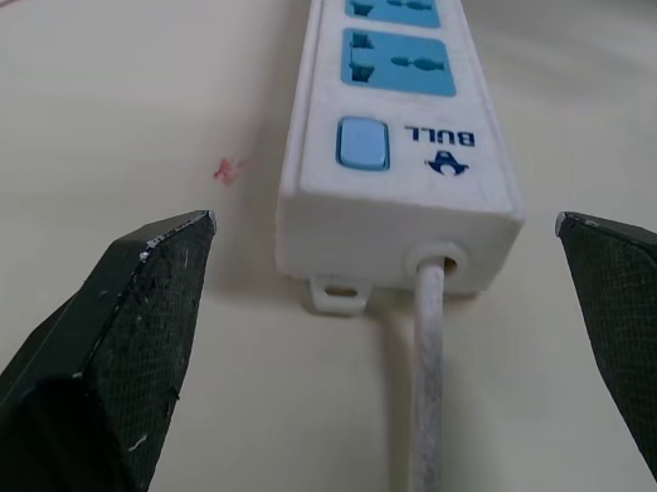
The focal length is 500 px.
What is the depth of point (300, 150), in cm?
11.5
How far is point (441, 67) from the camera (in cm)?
15.3
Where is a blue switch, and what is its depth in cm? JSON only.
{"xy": [363, 142], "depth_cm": 11.7}
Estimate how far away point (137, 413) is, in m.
0.066
